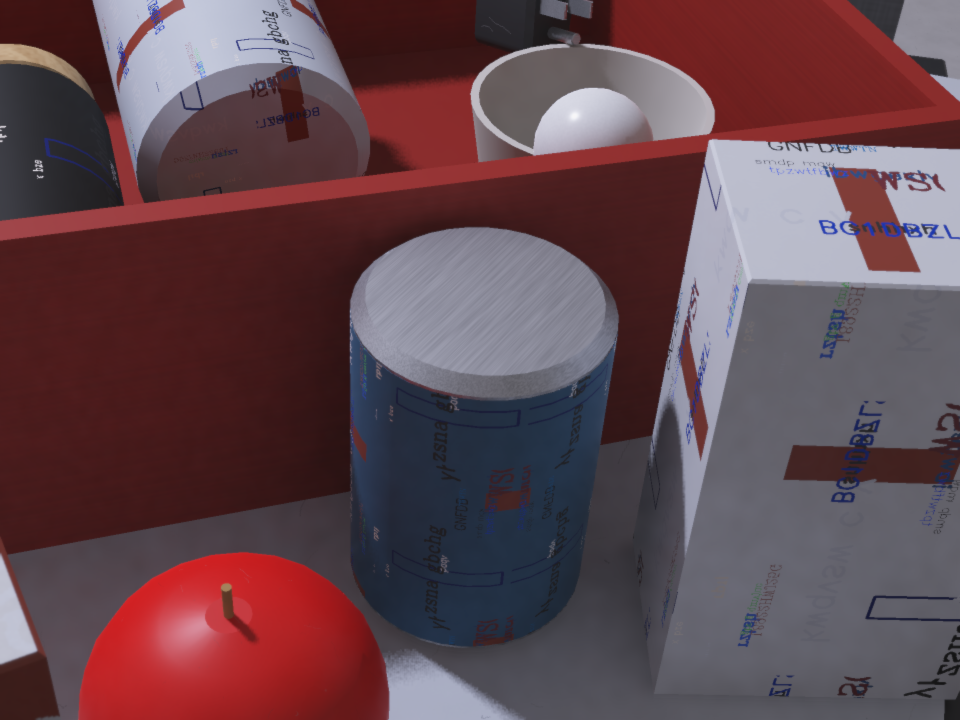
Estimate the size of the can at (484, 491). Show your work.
Real size ≈ 12.6 cm
Opposite edges: (484, 228), (484, 647)
Size in the image = 647 - 228 = 419 px
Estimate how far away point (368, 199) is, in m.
0.398
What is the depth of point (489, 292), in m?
0.382
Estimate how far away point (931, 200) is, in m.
0.346
